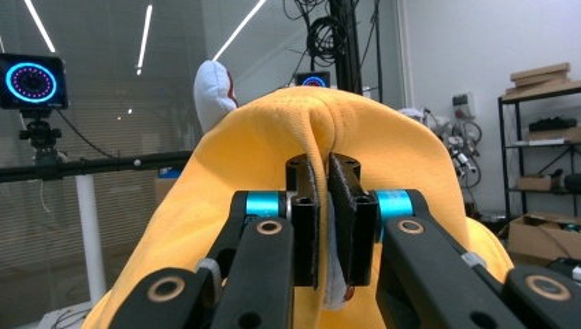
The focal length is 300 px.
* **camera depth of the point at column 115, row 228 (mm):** 2097
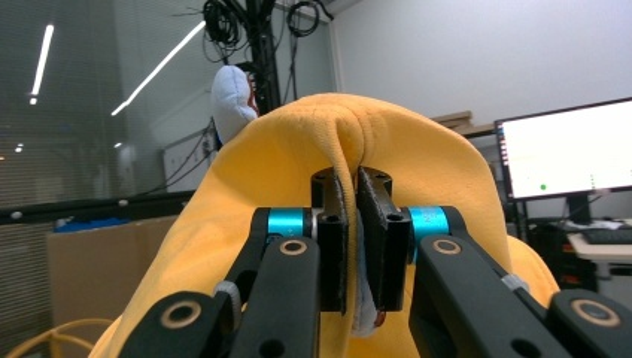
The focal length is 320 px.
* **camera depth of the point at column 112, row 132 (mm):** 2260
